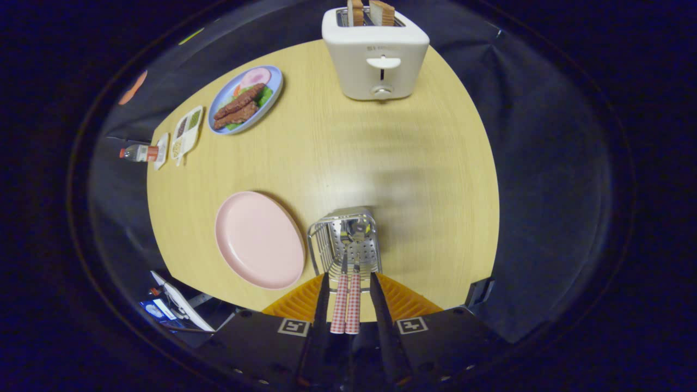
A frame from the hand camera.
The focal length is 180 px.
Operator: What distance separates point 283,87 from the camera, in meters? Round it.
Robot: 0.27 meters
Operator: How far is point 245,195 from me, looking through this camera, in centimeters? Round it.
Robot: 26 centimeters
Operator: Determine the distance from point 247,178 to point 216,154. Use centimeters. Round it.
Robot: 12 centimeters
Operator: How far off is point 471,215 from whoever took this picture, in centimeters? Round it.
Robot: 26 centimeters
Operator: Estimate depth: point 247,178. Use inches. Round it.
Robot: 11 inches
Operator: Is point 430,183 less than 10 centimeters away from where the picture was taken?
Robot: Nope
